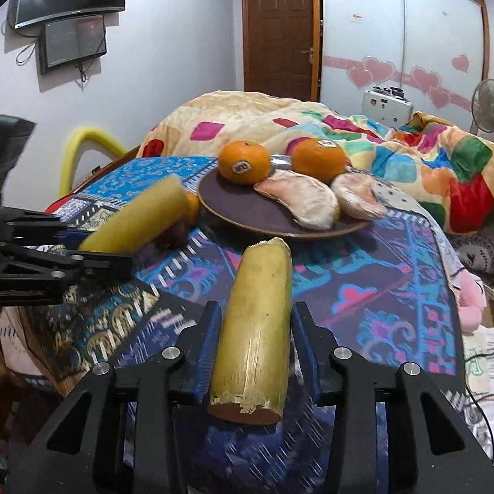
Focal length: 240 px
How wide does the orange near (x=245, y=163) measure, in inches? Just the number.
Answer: 2.3
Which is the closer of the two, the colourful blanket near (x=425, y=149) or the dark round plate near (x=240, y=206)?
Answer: dark round plate
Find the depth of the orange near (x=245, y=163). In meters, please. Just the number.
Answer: 0.239
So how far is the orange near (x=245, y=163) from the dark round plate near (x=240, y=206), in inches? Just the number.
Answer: 1.9
